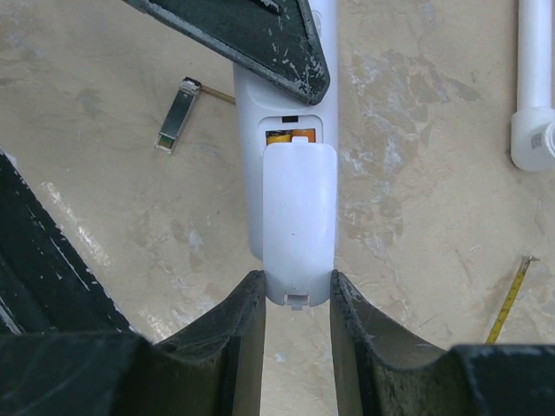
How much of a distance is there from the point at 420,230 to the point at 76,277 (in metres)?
0.265

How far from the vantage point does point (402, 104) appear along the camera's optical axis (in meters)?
0.316

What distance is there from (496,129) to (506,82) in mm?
45

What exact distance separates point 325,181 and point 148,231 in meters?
0.192

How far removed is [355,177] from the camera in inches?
12.10

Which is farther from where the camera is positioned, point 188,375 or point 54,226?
point 54,226

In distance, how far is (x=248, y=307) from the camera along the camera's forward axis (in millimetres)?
101

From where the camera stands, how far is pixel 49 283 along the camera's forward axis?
0.938 ft

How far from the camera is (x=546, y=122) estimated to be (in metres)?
0.286

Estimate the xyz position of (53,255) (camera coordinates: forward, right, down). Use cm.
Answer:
(28.8, -16.2, 3.4)

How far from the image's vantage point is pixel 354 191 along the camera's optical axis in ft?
1.005

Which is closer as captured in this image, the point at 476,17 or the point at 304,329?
the point at 304,329

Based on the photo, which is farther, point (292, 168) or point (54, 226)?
point (54, 226)

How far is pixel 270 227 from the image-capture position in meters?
0.142

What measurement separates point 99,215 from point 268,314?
14.5 cm

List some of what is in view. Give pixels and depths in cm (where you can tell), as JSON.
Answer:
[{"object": "small metal strip", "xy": [173, 115], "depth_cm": 29.2}, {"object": "battery cover", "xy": [297, 218], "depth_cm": 14.0}, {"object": "orange-copper battery", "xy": [287, 136]}]

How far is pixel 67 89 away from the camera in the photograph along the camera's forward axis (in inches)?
11.75

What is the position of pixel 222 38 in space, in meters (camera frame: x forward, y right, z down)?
(0.140, -0.019, -0.061)
